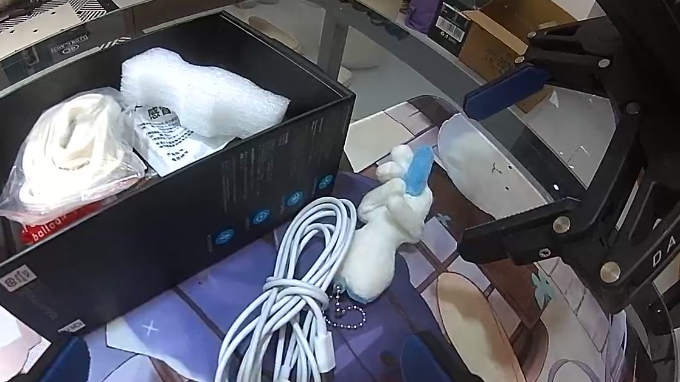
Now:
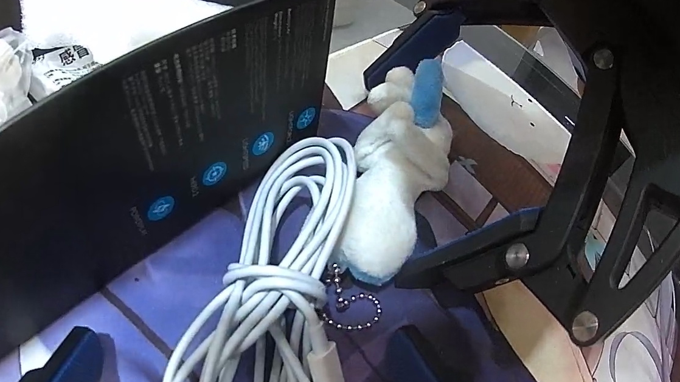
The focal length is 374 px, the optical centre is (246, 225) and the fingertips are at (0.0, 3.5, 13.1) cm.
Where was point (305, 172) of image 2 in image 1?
[322, 220]
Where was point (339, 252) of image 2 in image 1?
[340, 278]
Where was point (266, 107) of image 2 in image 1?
[300, 175]
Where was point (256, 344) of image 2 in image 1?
[281, 329]
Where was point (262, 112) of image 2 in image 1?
[297, 178]
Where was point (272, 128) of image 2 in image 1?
[302, 188]
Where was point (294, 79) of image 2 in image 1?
[320, 158]
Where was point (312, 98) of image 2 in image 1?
[331, 169]
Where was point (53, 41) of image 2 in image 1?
[145, 101]
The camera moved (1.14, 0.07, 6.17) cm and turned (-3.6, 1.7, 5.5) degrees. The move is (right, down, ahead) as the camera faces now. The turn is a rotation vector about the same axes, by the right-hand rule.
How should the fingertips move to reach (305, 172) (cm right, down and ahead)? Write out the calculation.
Match in image 1: (322, 220)
Lens distortion: too large to triangulate
Estimated depth ≈ 13.1 cm
Right of the camera = (x − centre x) × depth ÷ focal length = (305 − 246) × 13.1 ÷ 374 = 2.1 cm
Down from the camera = (y − centre y) × depth ÷ focal length = (172 − 225) × 13.1 ÷ 374 = -1.9 cm
Offset = (right, down, depth) − fingertips = (2.1, -1.9, 13.1) − (0.0, 3.5, 13.1) = (2.1, -5.4, 0.0) cm
If I closed now, would that point be between the fingertips? no
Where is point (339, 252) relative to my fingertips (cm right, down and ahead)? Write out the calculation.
Match in image 1: (340, 278)
Lens distortion: too large to triangulate
Estimated depth ≈ 11.1 cm
Right of the camera = (x − centre x) × depth ÷ focal length = (339 − 246) × 11.1 ÷ 374 = 2.8 cm
Down from the camera = (y − centre y) × depth ÷ focal length = (252 − 225) × 11.1 ÷ 374 = 0.8 cm
Offset = (right, down, depth) − fingertips = (2.8, 0.8, 11.1) − (0.0, 3.5, 13.1) = (2.8, -2.7, -2.0) cm
If I closed now, would that point be between the fingertips? no
